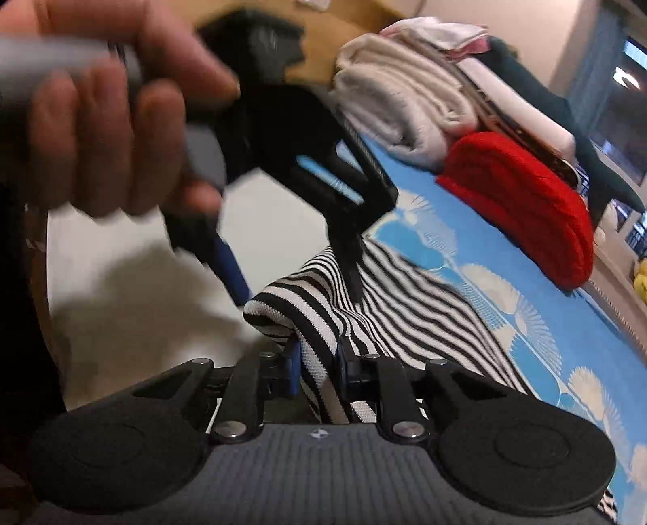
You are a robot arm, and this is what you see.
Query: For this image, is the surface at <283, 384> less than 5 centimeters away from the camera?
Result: no
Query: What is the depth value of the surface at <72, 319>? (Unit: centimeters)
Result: I'd say 18.6 centimeters.
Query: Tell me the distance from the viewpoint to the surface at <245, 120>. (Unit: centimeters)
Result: Depth: 14.7 centimeters.
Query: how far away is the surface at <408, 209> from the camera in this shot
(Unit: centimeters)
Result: Close to 60.7 centimeters.
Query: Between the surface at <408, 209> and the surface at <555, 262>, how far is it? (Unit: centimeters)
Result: They're about 53.0 centimeters apart.
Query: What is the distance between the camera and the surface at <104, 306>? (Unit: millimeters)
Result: Depth: 210 millimeters.
